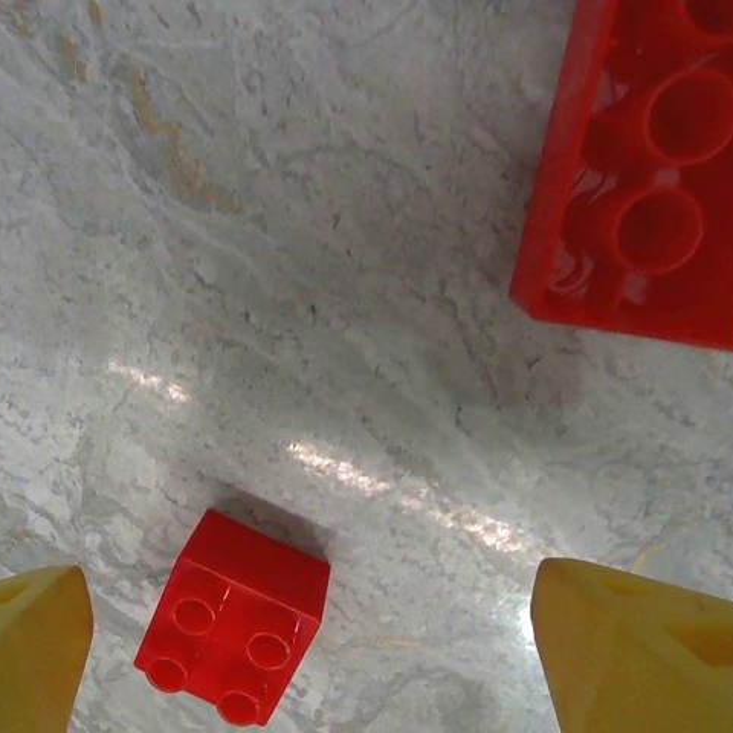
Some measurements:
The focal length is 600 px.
How much reach is still needed along the approach axis to get level with the long red brick at (648, 168)?
23 millimeters
What is the distance between the camera and the small red brick at (235, 634)?
121 millimeters
does the tool need to go right to center on the long red brick at (648, 168)
yes
The small red brick at (235, 634), left or right of the fingertips, and how much?
15 millimeters to the left
From the gripper's perspective, how far above or below its aim is the long red brick at (648, 168)?
61 millimeters up
The small red brick at (235, 634): how far above or below the gripper axis, as the wrist camera sees it?
29 millimeters down
